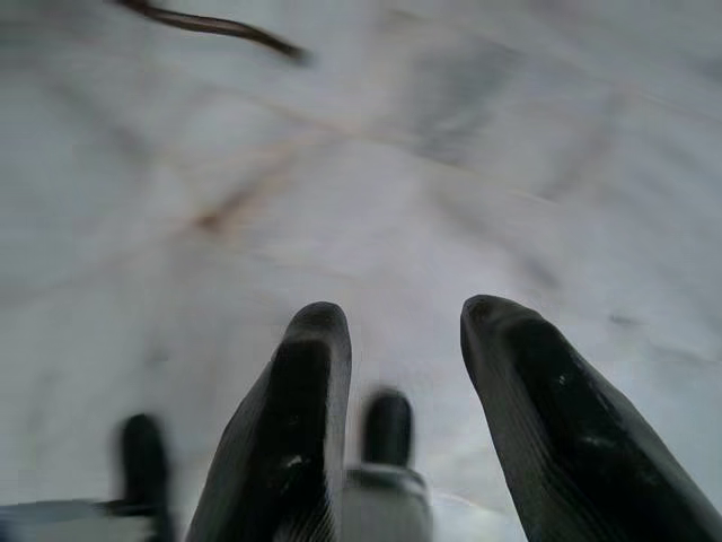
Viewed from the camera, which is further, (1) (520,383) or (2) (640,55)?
(2) (640,55)

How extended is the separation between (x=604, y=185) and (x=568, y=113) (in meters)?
0.142

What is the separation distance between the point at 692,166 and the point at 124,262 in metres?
0.995

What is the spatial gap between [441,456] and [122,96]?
82.5 cm

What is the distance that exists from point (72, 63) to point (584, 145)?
0.948 metres

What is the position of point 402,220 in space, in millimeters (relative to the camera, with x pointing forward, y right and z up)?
(775, 68, 77)

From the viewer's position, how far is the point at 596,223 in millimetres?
778

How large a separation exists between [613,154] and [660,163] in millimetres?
83

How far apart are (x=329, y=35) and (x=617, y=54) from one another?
524 mm

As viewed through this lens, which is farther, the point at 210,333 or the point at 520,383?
the point at 210,333

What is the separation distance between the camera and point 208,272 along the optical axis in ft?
2.533

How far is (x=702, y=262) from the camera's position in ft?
2.541

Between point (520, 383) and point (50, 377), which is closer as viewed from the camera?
point (520, 383)

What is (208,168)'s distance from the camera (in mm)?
811

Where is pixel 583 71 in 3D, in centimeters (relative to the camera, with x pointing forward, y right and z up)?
(82.2, 39.9, 35.0)

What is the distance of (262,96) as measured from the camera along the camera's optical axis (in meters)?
0.833

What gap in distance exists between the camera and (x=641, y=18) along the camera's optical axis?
842mm

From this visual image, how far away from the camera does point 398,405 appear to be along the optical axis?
2.133 feet

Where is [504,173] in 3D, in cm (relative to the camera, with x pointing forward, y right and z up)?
(79.0, 24.6, 16.0)

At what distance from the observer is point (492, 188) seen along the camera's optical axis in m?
0.785

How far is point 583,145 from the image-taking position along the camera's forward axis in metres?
0.799
